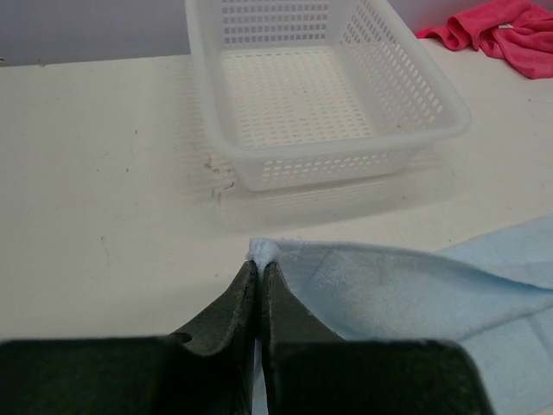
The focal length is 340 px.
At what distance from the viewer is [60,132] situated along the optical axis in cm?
41.1

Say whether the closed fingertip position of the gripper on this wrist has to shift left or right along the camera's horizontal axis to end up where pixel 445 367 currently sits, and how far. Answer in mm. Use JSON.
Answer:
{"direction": "right", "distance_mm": 24}

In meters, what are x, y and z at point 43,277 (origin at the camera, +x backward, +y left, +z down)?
(-0.312, 0.223, 0.063)

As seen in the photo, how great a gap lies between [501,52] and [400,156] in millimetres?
413

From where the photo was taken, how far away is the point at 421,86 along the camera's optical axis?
38.5 cm

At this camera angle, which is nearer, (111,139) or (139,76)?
(111,139)

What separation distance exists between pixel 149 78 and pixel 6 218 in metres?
0.26

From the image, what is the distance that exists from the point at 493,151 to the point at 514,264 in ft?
0.59

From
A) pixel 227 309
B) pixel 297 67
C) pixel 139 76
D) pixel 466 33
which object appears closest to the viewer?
pixel 227 309

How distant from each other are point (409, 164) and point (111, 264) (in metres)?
0.36

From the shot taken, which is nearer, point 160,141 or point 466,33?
point 160,141

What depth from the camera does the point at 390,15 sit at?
17.03 inches

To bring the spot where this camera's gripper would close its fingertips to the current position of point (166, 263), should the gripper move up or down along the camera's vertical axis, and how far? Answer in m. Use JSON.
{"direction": "down", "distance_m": 0.028}

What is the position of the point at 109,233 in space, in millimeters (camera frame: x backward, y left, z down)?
(-343, 177, 23)

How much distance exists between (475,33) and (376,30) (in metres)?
0.25

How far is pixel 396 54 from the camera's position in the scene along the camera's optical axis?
1.386 ft

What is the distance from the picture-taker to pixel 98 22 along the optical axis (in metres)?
0.48

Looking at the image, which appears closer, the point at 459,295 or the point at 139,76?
the point at 459,295

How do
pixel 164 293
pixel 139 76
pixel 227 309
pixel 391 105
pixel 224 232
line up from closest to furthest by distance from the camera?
pixel 227 309 < pixel 164 293 < pixel 224 232 < pixel 391 105 < pixel 139 76

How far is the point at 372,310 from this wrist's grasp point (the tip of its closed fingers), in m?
0.19

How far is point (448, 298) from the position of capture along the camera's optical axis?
1.062 ft

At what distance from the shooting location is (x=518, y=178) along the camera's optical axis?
0.43 metres

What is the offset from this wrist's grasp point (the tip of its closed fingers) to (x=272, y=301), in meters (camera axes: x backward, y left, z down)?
(0.051, -0.005, 0.002)

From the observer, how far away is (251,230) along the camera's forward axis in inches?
14.11

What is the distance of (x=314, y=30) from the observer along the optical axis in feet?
1.75

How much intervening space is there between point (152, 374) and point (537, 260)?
0.45m

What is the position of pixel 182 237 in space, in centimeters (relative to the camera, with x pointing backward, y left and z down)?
(-34.7, 10.2, 2.8)
